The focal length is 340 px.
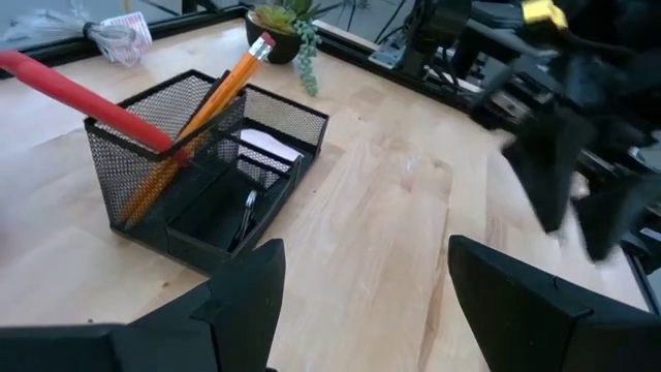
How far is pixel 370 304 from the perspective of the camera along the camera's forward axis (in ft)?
0.881

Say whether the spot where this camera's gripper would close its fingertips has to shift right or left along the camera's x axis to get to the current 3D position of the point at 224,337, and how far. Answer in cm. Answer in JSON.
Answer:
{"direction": "left", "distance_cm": 3.1}

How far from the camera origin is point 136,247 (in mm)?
251

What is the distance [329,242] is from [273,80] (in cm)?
30.8

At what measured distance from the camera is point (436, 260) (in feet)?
1.057

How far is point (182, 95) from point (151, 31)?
322 mm

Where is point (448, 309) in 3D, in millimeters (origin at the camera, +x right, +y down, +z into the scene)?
(99, 102, 284)

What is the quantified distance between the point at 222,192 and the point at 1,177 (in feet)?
0.556

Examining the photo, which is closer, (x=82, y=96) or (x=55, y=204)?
(x=82, y=96)

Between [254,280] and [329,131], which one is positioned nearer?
[254,280]

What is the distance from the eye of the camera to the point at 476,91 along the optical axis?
25.96 inches

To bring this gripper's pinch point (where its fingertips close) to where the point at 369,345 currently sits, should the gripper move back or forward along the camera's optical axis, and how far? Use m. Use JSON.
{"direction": "forward", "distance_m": 0.133}

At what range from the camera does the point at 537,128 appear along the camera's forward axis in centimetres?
23.8

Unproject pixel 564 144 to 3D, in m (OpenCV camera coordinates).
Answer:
(0.155, -0.030, 0.222)

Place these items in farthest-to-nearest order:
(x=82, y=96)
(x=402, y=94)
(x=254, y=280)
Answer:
1. (x=402, y=94)
2. (x=82, y=96)
3. (x=254, y=280)

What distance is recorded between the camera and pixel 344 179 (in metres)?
0.377

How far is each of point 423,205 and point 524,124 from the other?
0.507 ft

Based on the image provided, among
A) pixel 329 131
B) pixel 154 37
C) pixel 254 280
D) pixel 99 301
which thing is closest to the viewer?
pixel 254 280

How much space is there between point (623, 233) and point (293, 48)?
477 millimetres

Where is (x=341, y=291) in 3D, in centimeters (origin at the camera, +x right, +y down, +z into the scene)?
(0.7, 8.2, 26.9)

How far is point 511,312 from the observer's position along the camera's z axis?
0.243 feet

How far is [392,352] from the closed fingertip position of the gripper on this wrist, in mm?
171

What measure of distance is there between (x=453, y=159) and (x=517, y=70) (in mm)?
253

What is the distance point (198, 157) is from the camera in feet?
0.818

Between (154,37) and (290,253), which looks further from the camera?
(154,37)

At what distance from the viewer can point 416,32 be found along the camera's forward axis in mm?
595

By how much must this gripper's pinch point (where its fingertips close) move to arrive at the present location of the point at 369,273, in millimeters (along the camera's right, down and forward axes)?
(21, 54, 181)
